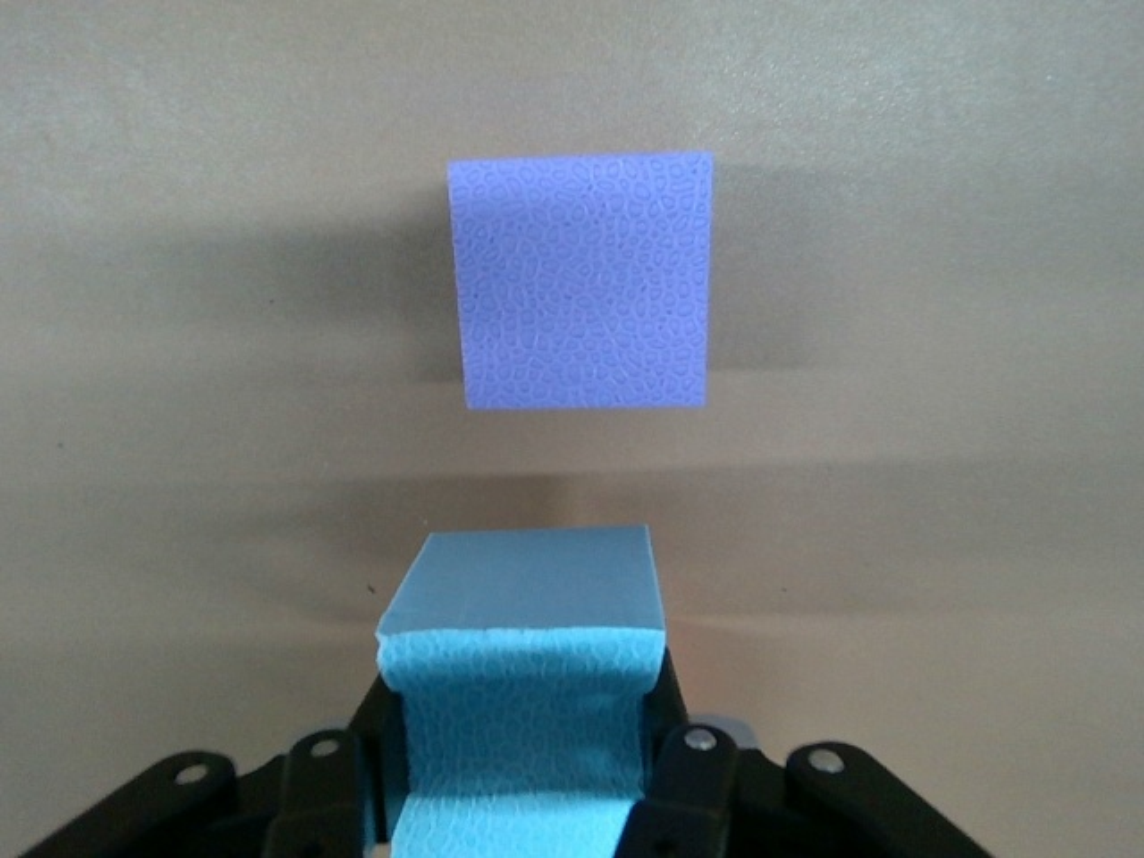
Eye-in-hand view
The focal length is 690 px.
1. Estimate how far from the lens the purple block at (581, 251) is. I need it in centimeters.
~16.3 centimeters.
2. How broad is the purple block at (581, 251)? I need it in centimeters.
~6.0 centimeters.
